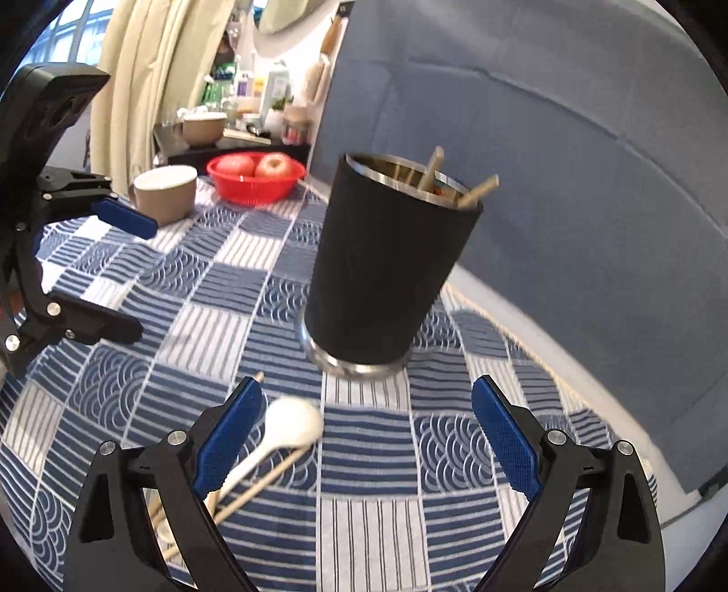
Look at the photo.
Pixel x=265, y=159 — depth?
~41.5cm
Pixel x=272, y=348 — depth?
~23.6cm
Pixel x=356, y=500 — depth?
~15.6cm
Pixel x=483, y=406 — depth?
~9.7cm
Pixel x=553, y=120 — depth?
~25.0cm
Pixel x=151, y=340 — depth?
~19.7cm
